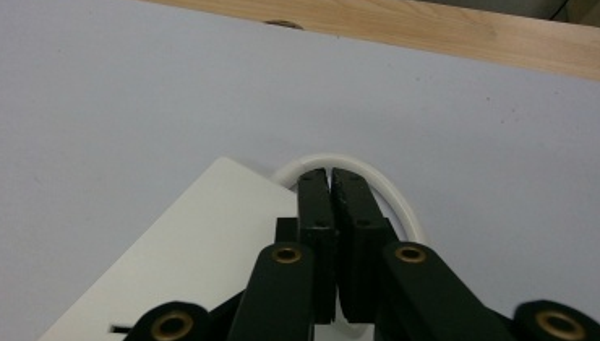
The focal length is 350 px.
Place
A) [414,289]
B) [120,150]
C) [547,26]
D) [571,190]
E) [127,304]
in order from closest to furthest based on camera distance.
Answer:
[414,289]
[127,304]
[571,190]
[120,150]
[547,26]

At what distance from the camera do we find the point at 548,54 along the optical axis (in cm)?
25.3

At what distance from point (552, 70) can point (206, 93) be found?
0.23 m

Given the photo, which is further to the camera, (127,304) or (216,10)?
(216,10)

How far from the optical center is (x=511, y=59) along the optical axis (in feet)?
0.82

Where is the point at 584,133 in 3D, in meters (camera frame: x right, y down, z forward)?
(0.146, -0.019, 0.180)

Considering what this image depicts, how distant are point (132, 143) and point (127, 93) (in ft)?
0.14

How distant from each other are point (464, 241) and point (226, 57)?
17.2 cm

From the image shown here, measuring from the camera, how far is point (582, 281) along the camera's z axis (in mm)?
136

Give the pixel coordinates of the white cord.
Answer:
(393, 194)

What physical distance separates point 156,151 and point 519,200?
0.573 feet

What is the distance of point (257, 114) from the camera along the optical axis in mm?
193

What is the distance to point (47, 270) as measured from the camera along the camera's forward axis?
143 millimetres

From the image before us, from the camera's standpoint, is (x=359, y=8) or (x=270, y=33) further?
(x=359, y=8)

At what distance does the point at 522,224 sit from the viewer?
151 millimetres

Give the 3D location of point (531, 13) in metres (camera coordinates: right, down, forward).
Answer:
(0.896, -0.607, 1.370)

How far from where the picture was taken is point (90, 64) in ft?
0.73

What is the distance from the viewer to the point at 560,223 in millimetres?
151
